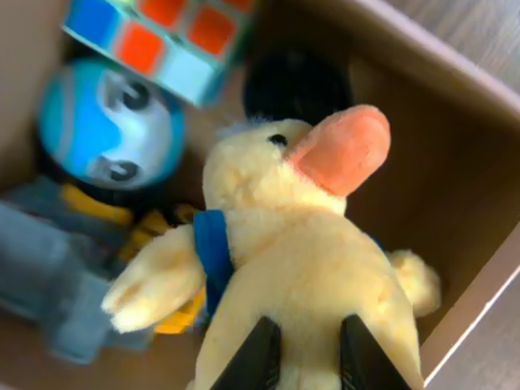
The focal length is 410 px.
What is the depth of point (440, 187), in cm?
22.0
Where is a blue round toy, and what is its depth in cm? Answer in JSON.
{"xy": [111, 128], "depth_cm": 16.0}
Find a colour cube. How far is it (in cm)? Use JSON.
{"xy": [161, 16], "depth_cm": 14.7}
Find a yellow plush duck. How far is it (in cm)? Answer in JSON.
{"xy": [317, 275], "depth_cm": 9.0}
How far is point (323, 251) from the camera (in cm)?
9.6
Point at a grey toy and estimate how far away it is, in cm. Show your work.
Location: (43, 267)
Edge pixels: (32, 319), (98, 219)
Apparent size = sqrt((98 - 32)^2 + (319 - 219)^2) = 120 px
Real size ≈ 5.1 cm
Depth = focal length * real size / apparent size = 410 * 5.1 / 120 = 17.4 cm
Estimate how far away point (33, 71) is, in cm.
16.2
